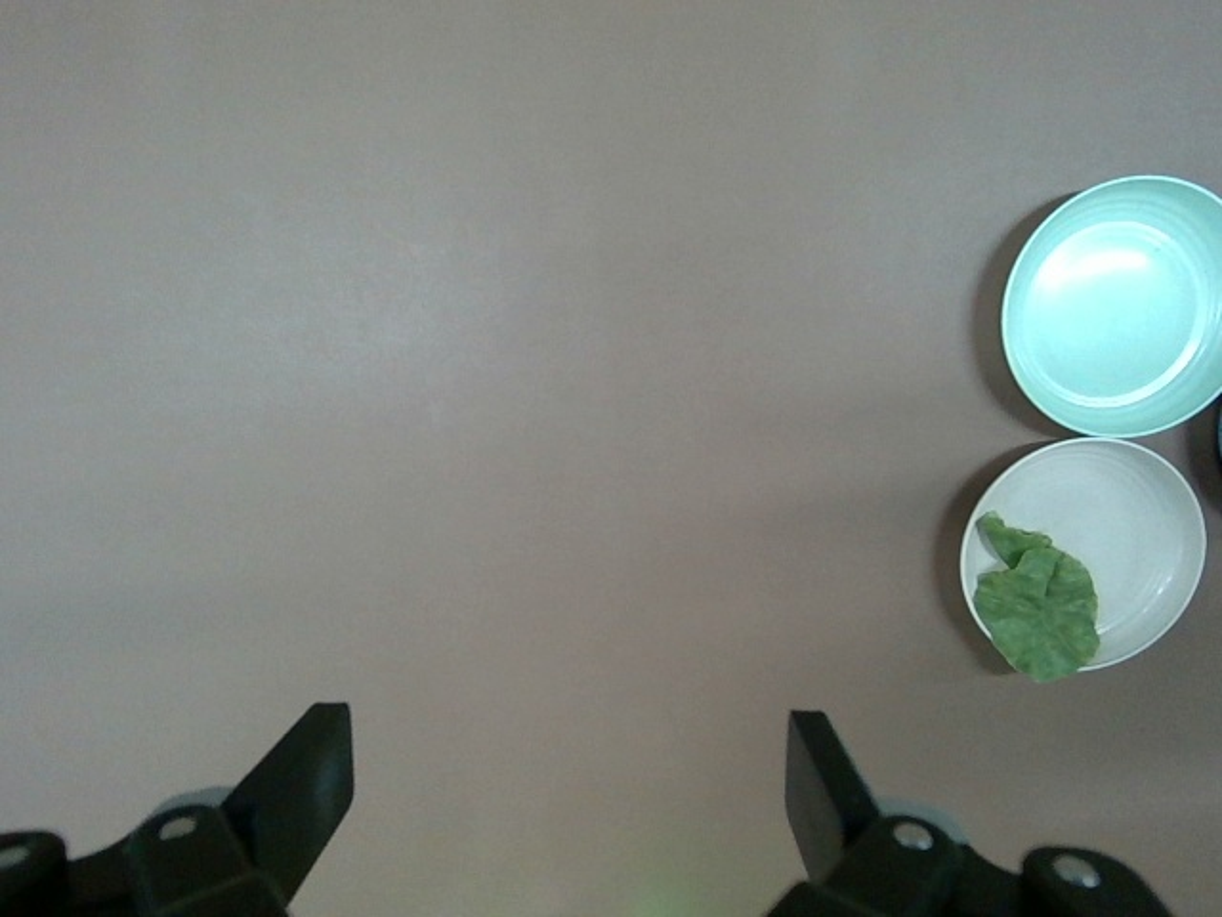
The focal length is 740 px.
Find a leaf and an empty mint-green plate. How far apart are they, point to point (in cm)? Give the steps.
Leaf: at (1037, 602), depth: about 61.1 cm
Empty mint-green plate: at (1117, 306), depth: about 58.1 cm
Gap across the image: about 24.4 cm
Depth gap = 61.1 - 58.1 = 3.0 cm
Straight-line distance = sqrt(gap across the image^2 + depth gap^2) = sqrt(24.4^2 + 3.0^2) = 24.6 cm
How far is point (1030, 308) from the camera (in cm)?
58.0
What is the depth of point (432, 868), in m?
0.68
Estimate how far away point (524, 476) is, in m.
0.62
